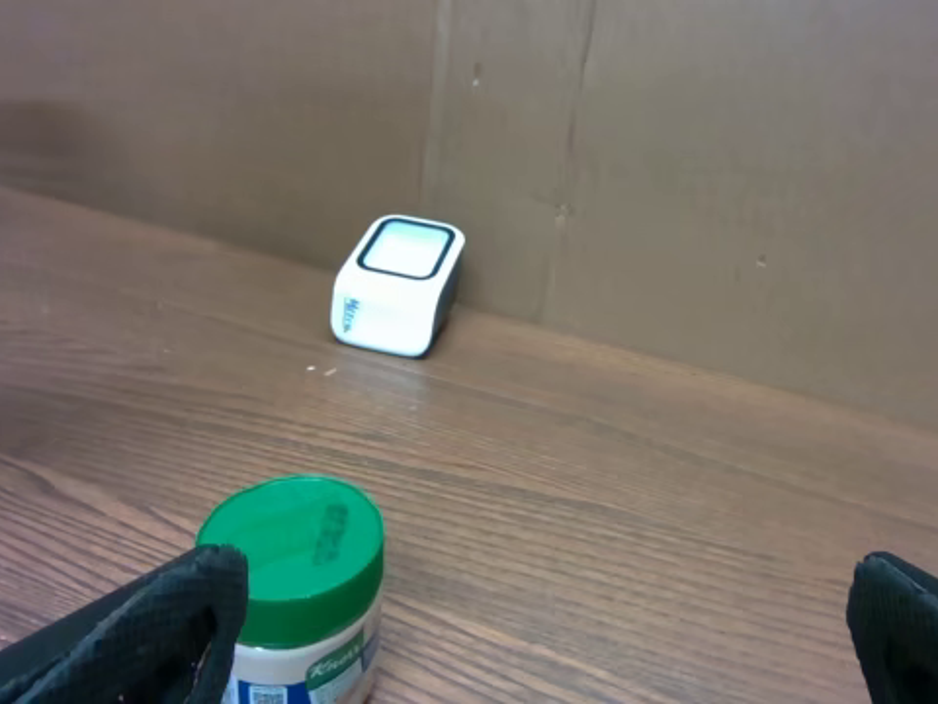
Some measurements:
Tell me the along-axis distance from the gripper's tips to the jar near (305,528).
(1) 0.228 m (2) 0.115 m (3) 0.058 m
(2)
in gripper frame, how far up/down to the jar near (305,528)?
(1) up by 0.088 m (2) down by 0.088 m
(2)
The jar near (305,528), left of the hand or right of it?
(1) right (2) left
(2)
